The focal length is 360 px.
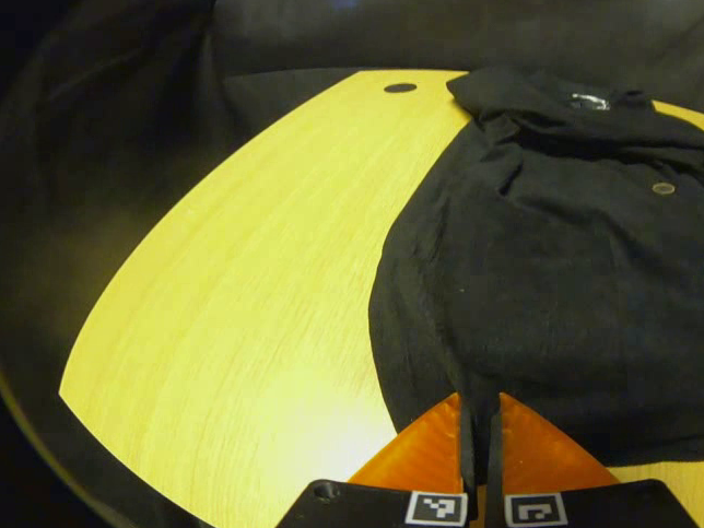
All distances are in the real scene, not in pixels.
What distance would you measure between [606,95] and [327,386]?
0.525 metres

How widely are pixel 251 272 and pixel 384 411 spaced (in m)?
0.136

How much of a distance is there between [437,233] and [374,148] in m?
0.169

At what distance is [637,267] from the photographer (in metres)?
0.142

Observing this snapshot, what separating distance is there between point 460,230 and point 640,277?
110mm

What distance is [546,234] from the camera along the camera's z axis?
18.1 centimetres

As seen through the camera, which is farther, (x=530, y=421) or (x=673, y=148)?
(x=673, y=148)

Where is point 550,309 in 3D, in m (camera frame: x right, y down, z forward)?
(0.091, 0.026, 0.141)

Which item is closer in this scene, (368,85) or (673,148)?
(673,148)

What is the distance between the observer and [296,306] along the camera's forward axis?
0.667 feet

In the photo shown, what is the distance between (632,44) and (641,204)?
53.5cm

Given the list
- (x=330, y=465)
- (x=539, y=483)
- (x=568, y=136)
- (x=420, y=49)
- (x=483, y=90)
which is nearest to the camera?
(x=539, y=483)

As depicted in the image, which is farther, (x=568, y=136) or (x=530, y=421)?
(x=568, y=136)

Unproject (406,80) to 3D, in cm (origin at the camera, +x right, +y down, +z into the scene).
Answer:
(6.3, -34.4, 50.2)

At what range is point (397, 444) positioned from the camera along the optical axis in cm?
9.9

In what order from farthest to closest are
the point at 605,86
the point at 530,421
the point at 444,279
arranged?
1. the point at 605,86
2. the point at 444,279
3. the point at 530,421

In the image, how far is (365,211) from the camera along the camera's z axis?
0.827 ft

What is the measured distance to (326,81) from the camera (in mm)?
712

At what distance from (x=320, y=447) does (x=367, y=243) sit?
143mm

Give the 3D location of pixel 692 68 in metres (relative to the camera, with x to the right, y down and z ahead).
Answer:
(0.578, -0.441, 0.303)

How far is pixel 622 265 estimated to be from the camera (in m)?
0.148

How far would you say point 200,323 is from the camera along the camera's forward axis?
0.212 m

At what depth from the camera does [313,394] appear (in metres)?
0.163
